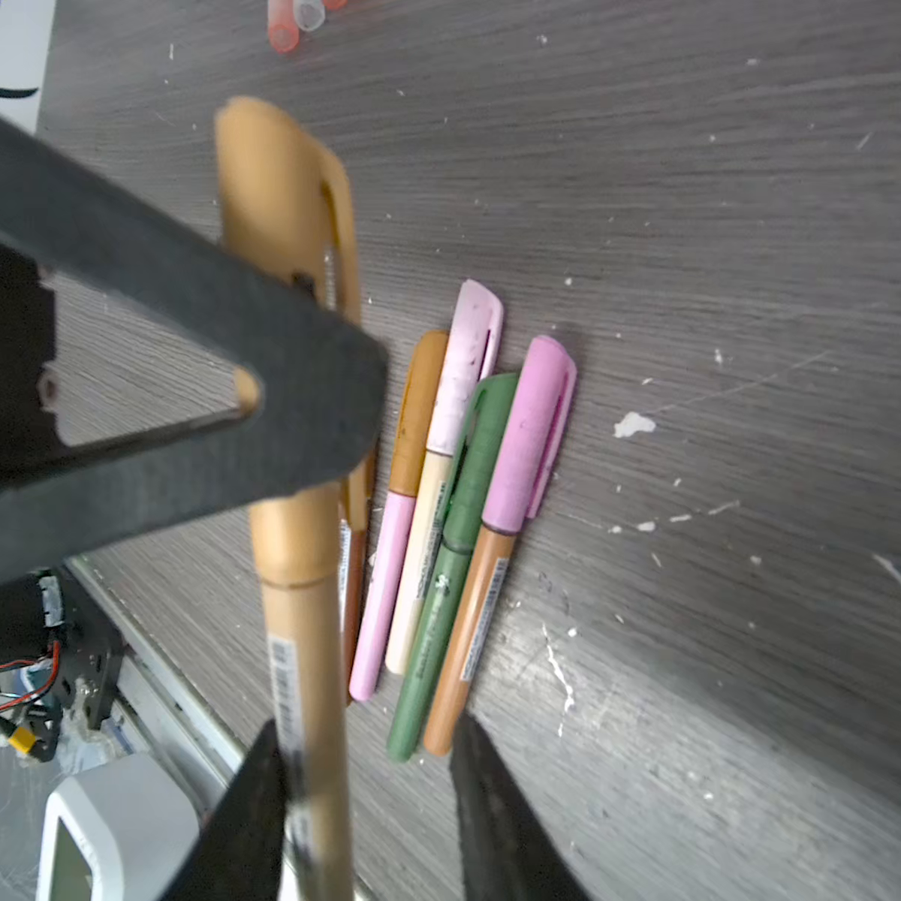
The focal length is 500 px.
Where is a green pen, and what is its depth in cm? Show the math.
Position in the image: (490, 408)
Endpoints: (398, 760), (497, 375)
Apparent size = sqrt((497 - 398)^2 + (760 - 375)^2) = 398 px
Real size: about 13.5 cm
Depth = focal length * real size / apparent size = 500 * 13.5 / 398 = 17.0 cm
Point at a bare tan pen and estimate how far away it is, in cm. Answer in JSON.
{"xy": [280, 176], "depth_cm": 6.0}
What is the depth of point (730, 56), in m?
0.142
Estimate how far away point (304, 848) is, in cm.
8.3
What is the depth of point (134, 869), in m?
0.225
